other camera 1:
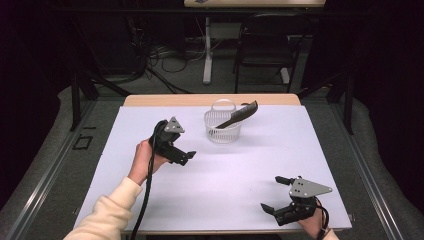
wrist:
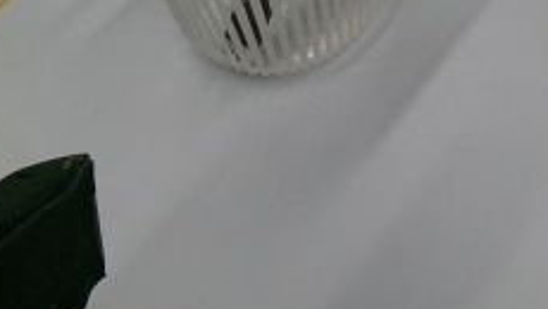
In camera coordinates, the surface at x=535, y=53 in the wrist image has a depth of 25 cm.
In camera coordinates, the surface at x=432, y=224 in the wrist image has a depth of 22 cm.
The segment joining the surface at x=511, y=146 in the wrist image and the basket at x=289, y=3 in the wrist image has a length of 12 cm.
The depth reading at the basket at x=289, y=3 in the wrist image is 22 cm.
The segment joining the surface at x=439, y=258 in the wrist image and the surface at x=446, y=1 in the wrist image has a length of 14 cm.
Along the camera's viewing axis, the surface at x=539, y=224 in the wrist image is 21 cm out.
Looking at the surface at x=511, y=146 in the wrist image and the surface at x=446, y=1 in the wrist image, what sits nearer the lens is the surface at x=511, y=146 in the wrist image.
